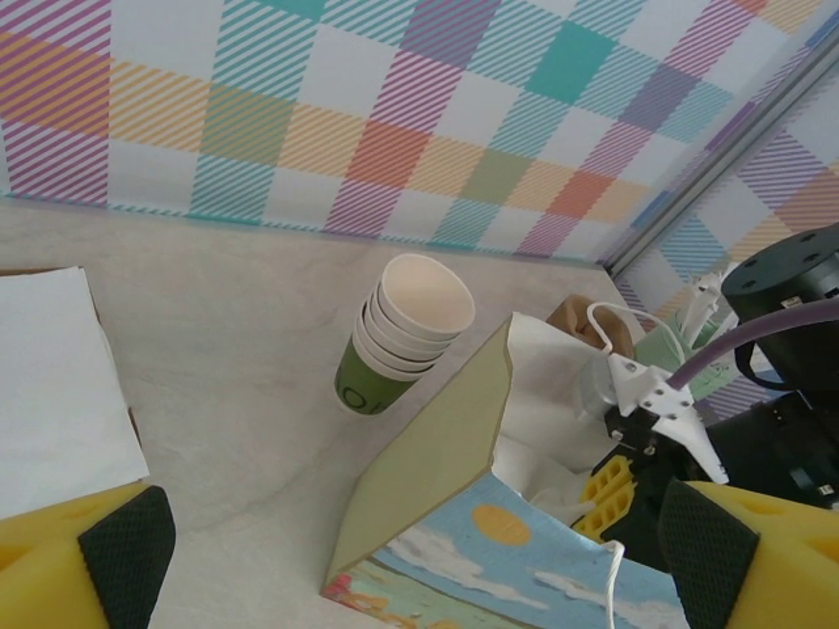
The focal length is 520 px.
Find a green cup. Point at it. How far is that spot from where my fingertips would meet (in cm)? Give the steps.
Where the fingertips would meet: pixel (416, 510), depth ≈ 9.3 cm
Green cup: pixel (369, 385), depth ≈ 48.4 cm
Ahead = object depth − fingertip depth = 48.4 − 9.3 = 39.1 cm
Right of the fingertips ≈ -4.1 cm
Down from the fingertips ≈ 3.0 cm
Straight-line distance = √(ahead² + right² + down²) = √(39.1² + (-4.1)² + 3.0²) = 39.4 cm
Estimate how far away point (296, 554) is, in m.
0.428
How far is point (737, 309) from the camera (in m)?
0.253
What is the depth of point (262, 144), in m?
0.586
